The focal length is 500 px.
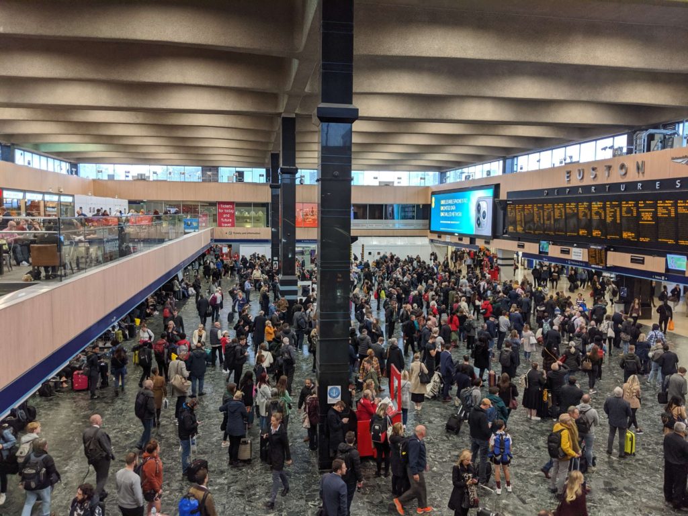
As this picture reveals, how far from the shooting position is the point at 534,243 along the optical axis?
23.5 meters

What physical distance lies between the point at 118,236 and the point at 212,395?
14.0 feet

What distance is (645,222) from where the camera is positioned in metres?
16.8

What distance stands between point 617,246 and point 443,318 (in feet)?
28.3

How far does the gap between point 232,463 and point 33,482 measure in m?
2.97

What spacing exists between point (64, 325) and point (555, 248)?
19.4 m

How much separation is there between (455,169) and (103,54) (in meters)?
33.5

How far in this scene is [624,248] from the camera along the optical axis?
17828mm

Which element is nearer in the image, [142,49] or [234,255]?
[142,49]

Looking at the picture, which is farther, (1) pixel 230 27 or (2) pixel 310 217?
(2) pixel 310 217

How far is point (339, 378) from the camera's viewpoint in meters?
9.05

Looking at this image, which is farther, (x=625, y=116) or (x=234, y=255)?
(x=234, y=255)

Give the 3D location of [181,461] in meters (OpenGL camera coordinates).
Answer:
(-2.79, -3.48, -8.60)

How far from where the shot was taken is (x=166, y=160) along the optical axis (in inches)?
1452

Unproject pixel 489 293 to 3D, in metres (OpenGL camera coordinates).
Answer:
(6.08, -1.50, -20.97)

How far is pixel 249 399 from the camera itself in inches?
379

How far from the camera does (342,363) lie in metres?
9.09

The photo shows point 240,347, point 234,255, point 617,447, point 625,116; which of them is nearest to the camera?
point 617,447

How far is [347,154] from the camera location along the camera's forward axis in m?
8.95

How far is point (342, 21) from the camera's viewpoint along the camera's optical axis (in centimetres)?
846

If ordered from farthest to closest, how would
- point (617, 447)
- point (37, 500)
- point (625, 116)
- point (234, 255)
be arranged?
point (234, 255)
point (625, 116)
point (617, 447)
point (37, 500)

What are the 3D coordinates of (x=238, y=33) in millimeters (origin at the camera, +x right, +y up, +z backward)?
(-2173, 4645, -10375)

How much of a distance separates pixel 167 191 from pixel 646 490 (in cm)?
3764
